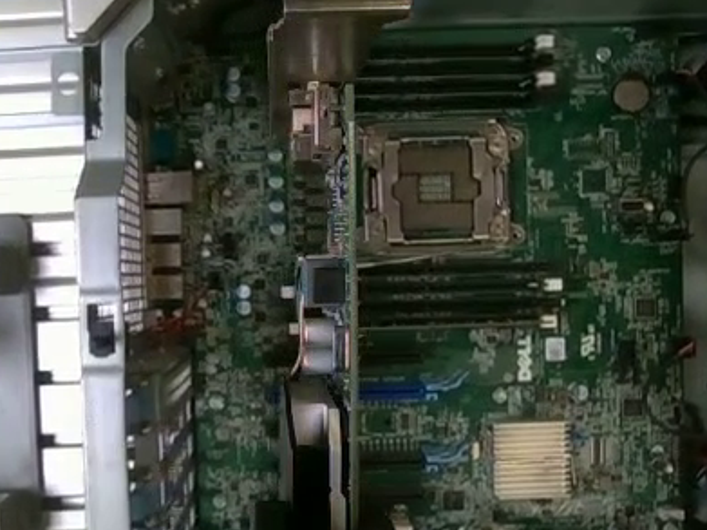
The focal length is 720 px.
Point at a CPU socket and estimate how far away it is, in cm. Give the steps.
Location: (436, 179)
Edges: (368, 189), (507, 187)
Size in pixels = √((507 − 368)² + (189 − 187)²) = 139 px
True size ≈ 7.9 cm
Depth = focal length × true size ÷ size in pixels = 720 × 7.9 ÷ 139 = 40.9 cm
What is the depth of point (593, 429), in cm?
41.4
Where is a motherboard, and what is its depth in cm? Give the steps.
Location: (476, 243)
Edges: (178, 303), (681, 292)
Size in pixels = √((681 − 178)² + (303 − 292)²) = 503 px
True size ≈ 29.0 cm
Depth = focal length × true size ÷ size in pixels = 720 × 29.0 ÷ 503 = 41.5 cm
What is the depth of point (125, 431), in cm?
26.9
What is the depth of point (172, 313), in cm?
40.0
